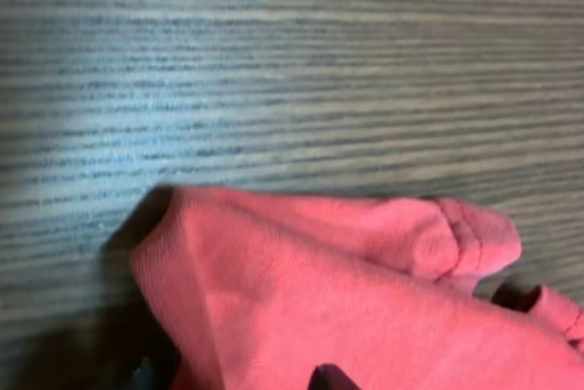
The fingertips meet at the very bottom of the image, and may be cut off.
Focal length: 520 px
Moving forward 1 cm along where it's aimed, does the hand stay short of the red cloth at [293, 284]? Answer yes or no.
yes
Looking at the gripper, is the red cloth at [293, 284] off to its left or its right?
The red cloth at [293, 284]? right.
